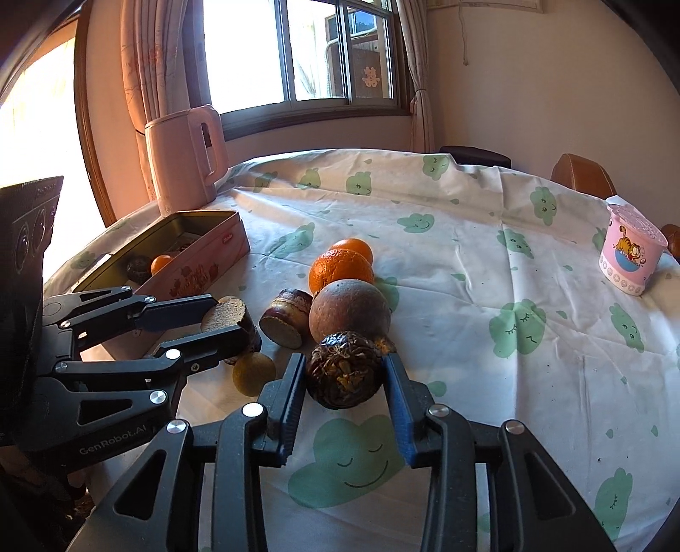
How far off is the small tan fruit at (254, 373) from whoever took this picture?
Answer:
Approximately 137 mm
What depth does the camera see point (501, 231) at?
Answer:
Approximately 278 mm
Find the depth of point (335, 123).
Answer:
Approximately 1439 mm
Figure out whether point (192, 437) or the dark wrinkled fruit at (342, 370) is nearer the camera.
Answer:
Point (192, 437)
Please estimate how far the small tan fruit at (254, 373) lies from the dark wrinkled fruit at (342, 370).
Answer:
Approximately 65 mm
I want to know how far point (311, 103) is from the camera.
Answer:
Approximately 1304 mm
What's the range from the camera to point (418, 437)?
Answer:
Approximately 67 mm
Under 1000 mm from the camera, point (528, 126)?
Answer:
No
